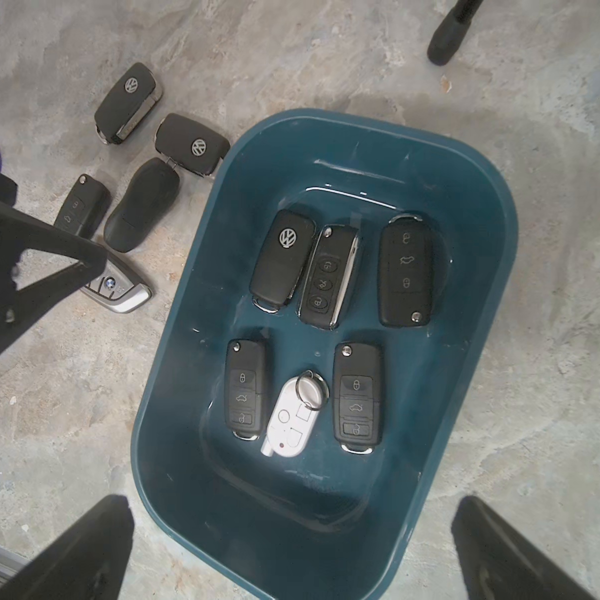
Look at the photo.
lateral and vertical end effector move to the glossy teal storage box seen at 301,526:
0.3 inches right, 5.5 inches down.
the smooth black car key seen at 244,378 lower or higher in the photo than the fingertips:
Higher.
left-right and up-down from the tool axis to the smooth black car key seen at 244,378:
1.3 inches left, 2.2 inches down.
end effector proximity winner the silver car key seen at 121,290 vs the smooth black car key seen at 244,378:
The smooth black car key.
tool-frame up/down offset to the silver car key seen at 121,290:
0.9 inches down.
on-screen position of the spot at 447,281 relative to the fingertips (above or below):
Above.
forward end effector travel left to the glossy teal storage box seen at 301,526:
3.5 inches.
